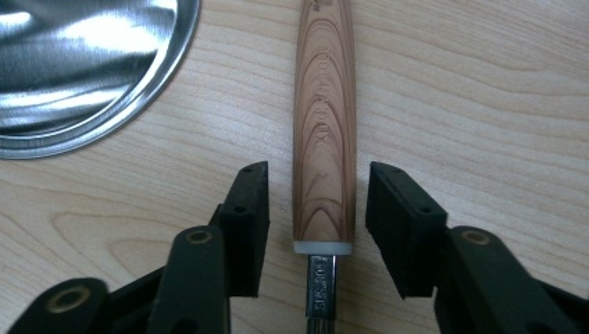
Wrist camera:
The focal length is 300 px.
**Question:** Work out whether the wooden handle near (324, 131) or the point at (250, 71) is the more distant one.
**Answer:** That's the point at (250, 71).

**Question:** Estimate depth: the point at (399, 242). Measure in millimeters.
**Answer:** The depth is 75 mm.

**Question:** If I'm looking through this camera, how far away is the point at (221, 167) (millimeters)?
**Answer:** About 124 mm from the camera.

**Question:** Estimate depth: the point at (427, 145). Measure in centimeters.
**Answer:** I'd estimate 12.1 cm.

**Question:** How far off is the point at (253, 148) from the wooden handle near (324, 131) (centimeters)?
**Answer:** Roughly 4.1 cm.

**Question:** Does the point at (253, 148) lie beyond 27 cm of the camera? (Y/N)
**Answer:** N.

